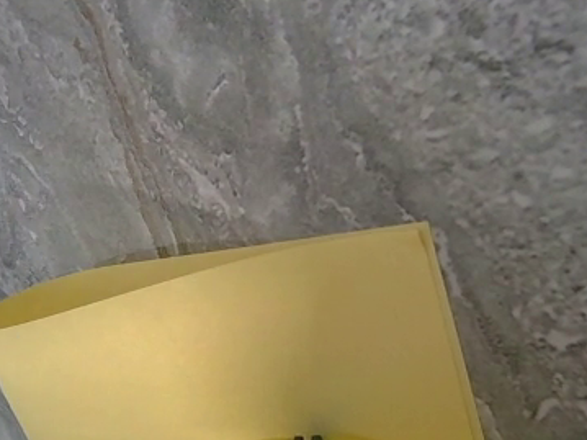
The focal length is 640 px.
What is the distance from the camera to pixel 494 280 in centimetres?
6.8

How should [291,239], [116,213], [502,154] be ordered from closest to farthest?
1. [502,154]
2. [291,239]
3. [116,213]

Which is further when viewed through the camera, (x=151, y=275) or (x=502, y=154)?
(x=151, y=275)

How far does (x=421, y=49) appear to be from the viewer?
6.6 cm

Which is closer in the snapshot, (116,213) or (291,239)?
(291,239)

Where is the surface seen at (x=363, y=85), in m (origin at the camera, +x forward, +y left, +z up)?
(0.072, -0.008, 0.015)

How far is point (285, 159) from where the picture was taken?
0.272 ft

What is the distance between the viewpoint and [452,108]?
2.58 inches

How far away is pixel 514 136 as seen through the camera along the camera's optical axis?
2.44 inches

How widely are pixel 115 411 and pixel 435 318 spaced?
0.07 metres

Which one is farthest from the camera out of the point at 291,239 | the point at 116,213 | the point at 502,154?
the point at 116,213

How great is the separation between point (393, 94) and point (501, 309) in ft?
0.09

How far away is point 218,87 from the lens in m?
0.09

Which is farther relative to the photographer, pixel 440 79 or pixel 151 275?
pixel 151 275

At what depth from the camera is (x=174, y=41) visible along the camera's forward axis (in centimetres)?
9.1

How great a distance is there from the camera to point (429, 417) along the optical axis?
0.08m

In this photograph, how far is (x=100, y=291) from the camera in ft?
0.37

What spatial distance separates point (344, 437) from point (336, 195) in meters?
0.03

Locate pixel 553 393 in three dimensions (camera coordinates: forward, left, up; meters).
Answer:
(0.067, -0.027, -0.018)

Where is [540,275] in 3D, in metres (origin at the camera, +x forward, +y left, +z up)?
(0.064, -0.025, -0.006)

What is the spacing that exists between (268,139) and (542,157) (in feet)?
0.12
